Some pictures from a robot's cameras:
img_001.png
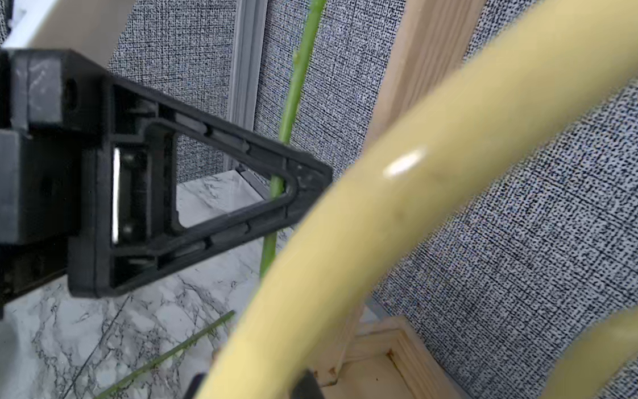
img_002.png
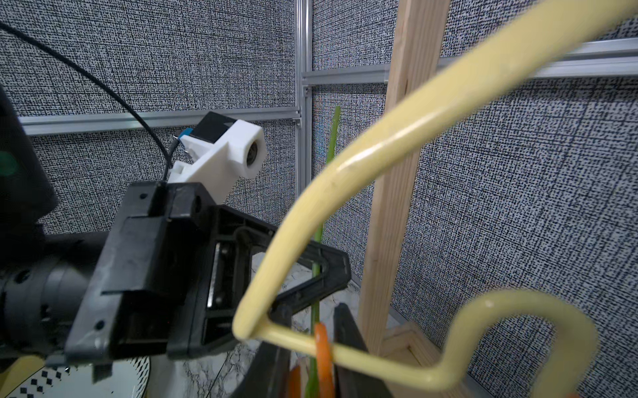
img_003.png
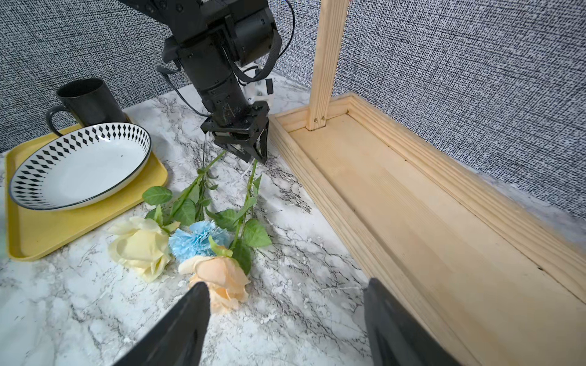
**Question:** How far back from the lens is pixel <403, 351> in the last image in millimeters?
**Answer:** 68 millimetres.

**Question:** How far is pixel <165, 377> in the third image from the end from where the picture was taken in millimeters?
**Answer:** 420 millimetres.

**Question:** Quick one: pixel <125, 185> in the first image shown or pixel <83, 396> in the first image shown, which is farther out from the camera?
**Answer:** Pixel <83, 396> in the first image shown.

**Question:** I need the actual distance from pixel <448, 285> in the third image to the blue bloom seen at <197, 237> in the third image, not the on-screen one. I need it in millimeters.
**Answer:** 342 millimetres.

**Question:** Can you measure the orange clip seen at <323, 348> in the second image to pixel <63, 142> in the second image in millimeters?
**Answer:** 642 millimetres.

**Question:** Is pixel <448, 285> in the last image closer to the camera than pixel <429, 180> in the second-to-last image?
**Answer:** Yes.

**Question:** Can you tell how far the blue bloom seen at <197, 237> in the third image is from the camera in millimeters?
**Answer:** 266 millimetres.

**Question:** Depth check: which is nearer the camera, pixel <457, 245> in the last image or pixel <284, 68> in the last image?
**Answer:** Pixel <457, 245> in the last image.

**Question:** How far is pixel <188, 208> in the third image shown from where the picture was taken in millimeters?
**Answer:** 340 millimetres.

